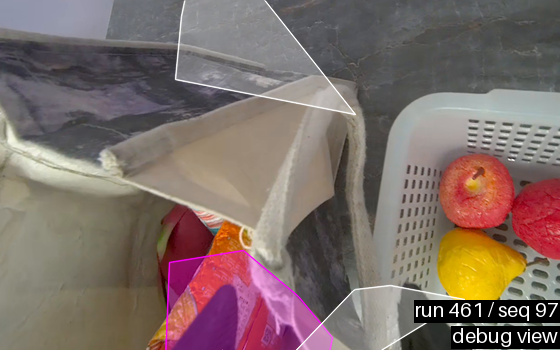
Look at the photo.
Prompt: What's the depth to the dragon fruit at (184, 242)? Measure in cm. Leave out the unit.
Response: 33

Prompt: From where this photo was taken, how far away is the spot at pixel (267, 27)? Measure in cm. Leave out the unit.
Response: 41

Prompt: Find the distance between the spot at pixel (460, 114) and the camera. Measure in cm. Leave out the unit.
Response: 20

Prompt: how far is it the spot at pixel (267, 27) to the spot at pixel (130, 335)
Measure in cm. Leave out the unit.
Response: 36

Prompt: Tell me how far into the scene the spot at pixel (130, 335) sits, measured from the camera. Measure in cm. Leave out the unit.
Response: 36

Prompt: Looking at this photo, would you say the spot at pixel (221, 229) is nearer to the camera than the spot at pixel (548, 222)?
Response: no

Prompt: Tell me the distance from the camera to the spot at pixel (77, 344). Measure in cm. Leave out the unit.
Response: 33

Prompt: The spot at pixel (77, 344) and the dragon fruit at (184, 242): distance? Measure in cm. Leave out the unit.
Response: 12

